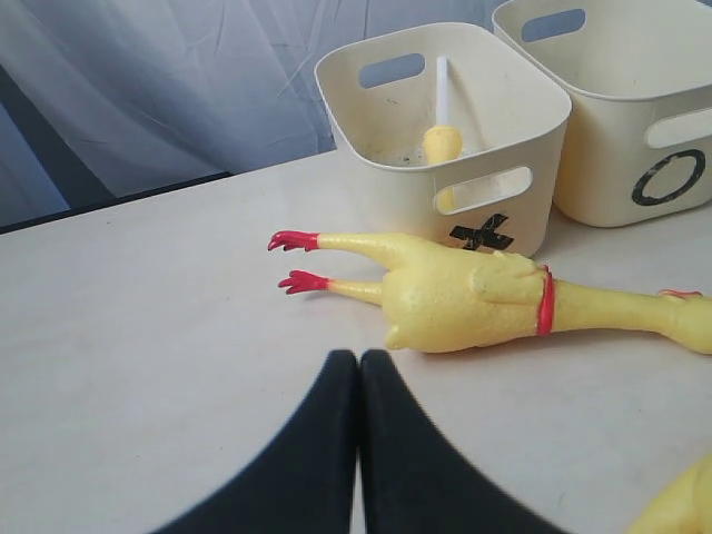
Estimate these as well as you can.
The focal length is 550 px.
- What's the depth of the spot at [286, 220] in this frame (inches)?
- 24 in.
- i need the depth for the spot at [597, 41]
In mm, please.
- 638 mm.
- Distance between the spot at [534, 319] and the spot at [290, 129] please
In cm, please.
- 56 cm.
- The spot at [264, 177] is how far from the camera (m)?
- 0.67 m.
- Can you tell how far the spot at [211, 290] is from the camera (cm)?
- 54 cm.
